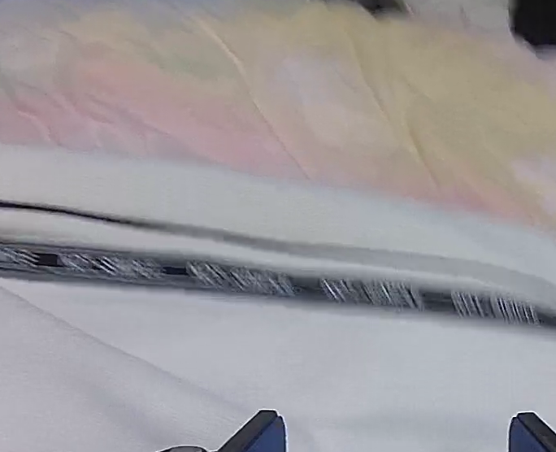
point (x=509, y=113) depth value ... 46 cm
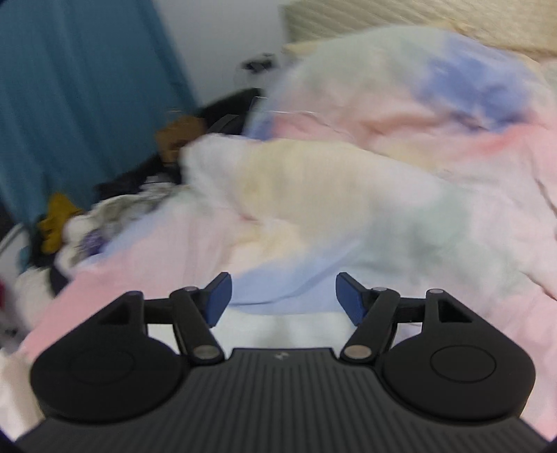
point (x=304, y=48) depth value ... 90 cm
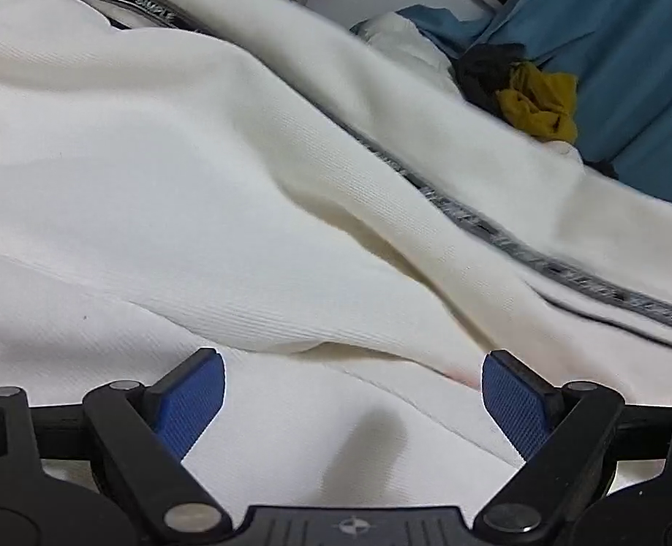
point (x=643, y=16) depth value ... 136 cm
